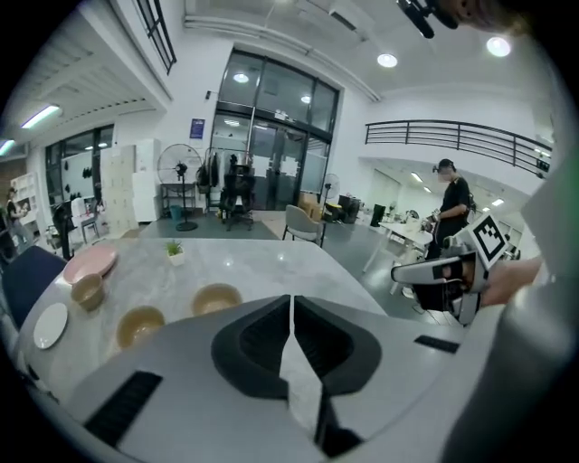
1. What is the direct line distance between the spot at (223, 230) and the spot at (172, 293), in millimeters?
Around 2234 millimeters
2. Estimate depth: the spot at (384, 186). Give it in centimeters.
Around 564.9 centimeters
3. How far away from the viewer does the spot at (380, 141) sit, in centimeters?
Around 370.9 centimeters
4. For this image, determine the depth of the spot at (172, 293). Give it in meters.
Around 0.280 meters
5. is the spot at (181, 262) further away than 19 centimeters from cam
Yes
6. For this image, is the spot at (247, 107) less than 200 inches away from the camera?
Yes
